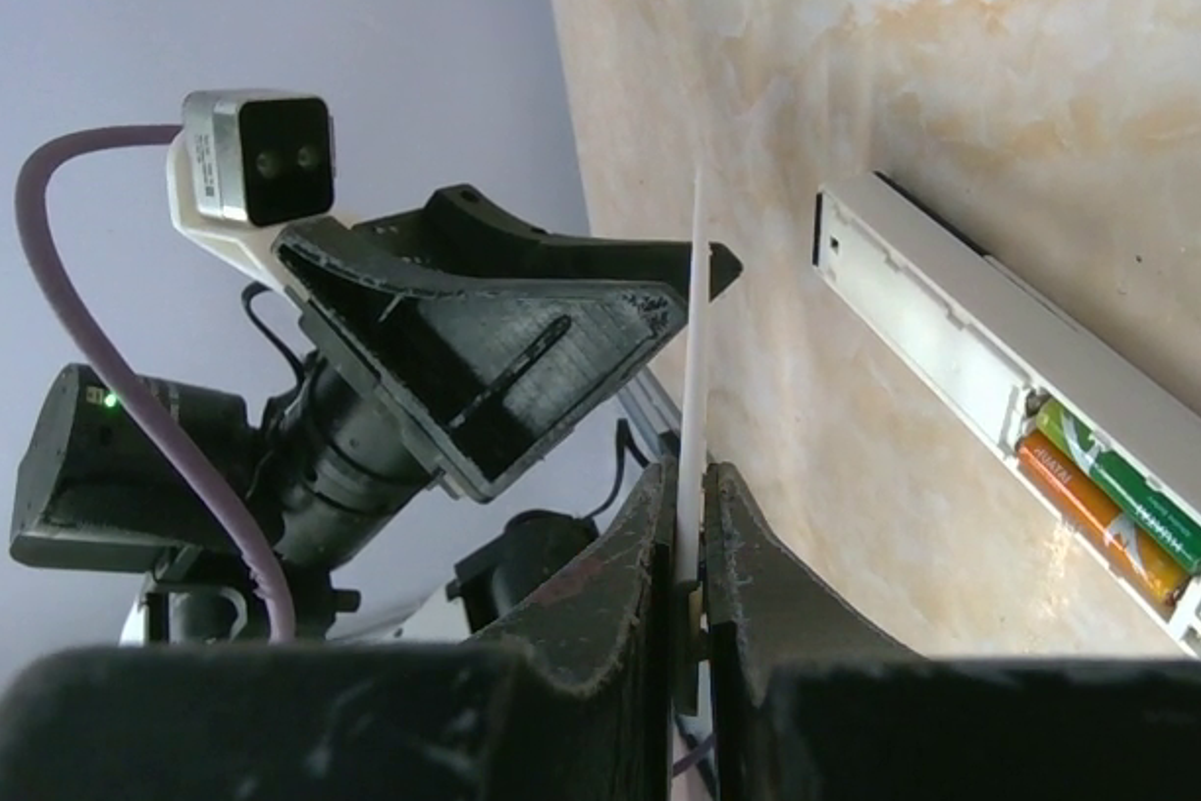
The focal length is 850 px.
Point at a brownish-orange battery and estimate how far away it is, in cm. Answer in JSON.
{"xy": [1137, 556], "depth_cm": 15.9}
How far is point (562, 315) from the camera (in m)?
0.24
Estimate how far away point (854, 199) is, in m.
0.23
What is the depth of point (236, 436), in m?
0.29
